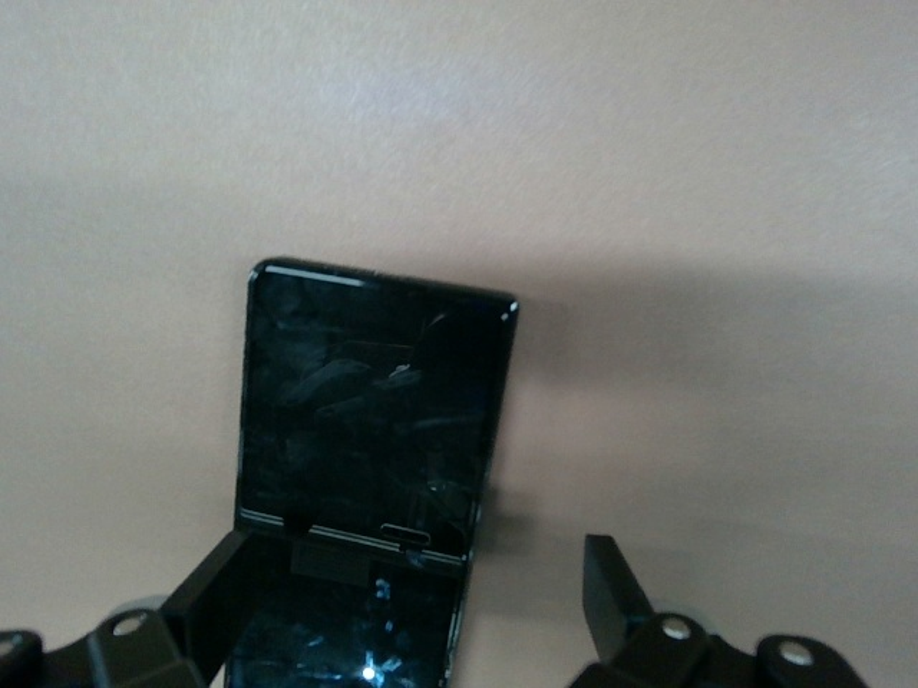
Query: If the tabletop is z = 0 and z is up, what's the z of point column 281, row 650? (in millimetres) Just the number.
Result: 15
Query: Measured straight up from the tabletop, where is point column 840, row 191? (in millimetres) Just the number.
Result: 0
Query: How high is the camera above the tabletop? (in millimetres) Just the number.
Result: 152
